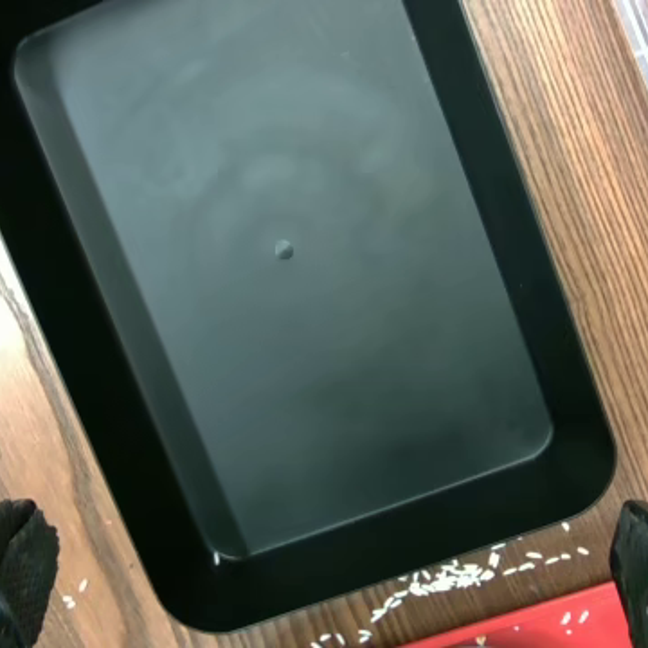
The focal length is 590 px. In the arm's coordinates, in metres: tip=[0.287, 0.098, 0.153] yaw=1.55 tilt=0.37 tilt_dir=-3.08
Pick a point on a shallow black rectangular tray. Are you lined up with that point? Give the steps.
Shallow black rectangular tray: at (243, 153)
Spot straight below the gripper: (344, 369)
Error right in the image ≈ -0.045 m
Error up in the image ≈ 0.094 m
Image right, in the arm's axes = (cos(yaw), sin(yaw)) = (cos(1.55), sin(1.55)) = (0.021, 1.000)
Image up, in the arm's axes = (-sin(yaw), cos(yaw)) = (-1.000, 0.021)
Move = error right × image right + error up × image up = -0.045 × (0.021, 1.000) + 0.094 × (-1.000, 0.021) = (-0.095, -0.043) m
New position = tip + move = (0.287, 0.098) + (-0.095, -0.043) = (0.192, 0.055) m
Distance to move = √((-0.095)² + (-0.043)²) = 0.104 m
Lined up (within 0.02 m)? 0.104 ≥ 0.02, so no
